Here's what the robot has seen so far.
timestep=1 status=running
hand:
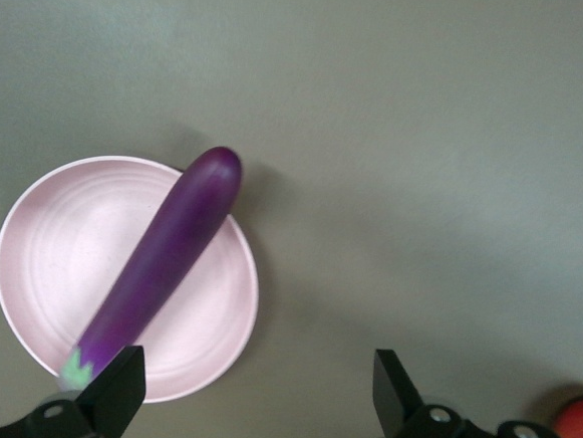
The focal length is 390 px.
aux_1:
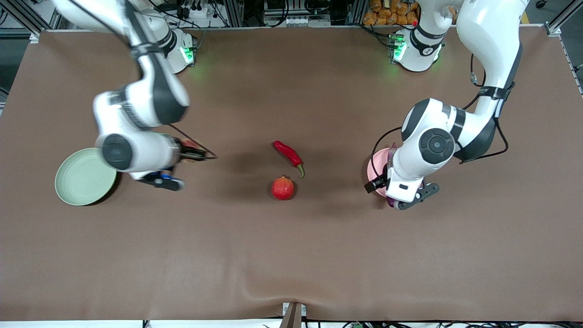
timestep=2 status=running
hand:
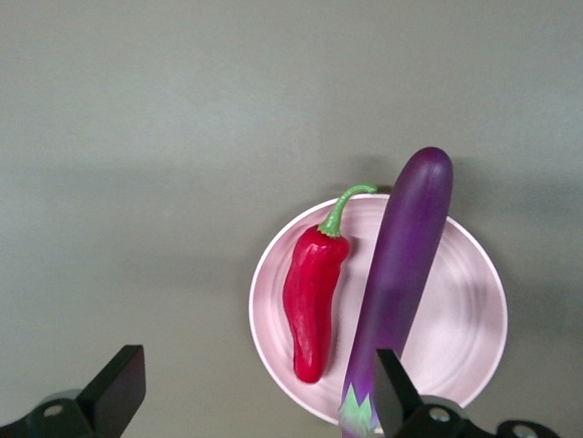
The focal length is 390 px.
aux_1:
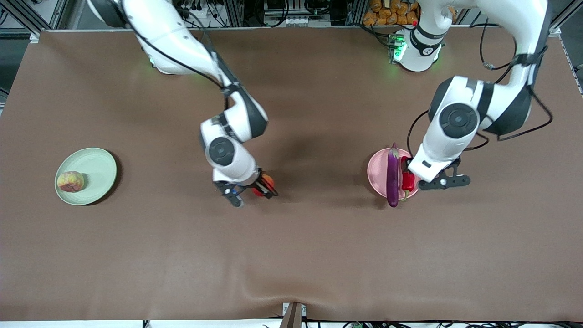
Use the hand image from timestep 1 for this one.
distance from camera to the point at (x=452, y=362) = 13.1 inches
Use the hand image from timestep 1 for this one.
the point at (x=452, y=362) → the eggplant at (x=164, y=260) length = 10.0 inches
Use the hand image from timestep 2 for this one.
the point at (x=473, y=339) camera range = 12.1 inches
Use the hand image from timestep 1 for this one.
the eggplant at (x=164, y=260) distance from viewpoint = 9.9 inches
